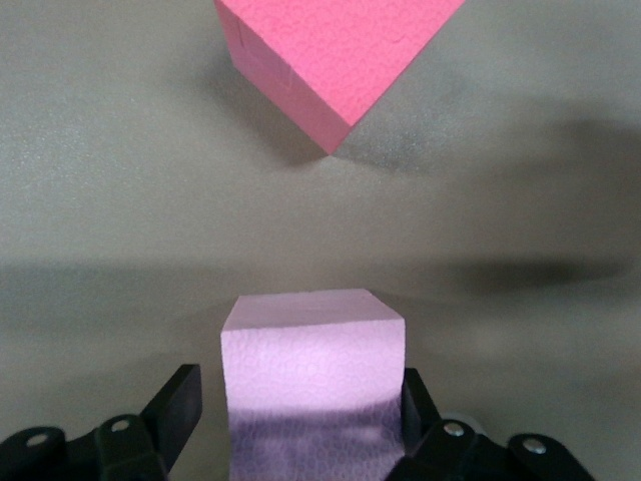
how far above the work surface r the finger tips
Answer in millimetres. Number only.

24

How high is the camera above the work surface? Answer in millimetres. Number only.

185

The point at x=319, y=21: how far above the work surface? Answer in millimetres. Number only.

59

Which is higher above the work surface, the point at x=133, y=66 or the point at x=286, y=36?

point at x=286, y=36

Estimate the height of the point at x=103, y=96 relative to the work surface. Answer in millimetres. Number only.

0

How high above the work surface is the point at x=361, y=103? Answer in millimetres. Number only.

59

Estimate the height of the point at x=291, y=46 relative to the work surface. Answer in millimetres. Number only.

59

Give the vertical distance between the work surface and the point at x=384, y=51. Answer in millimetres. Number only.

59

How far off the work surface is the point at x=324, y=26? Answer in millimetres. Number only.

59

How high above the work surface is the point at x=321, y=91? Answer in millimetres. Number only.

59

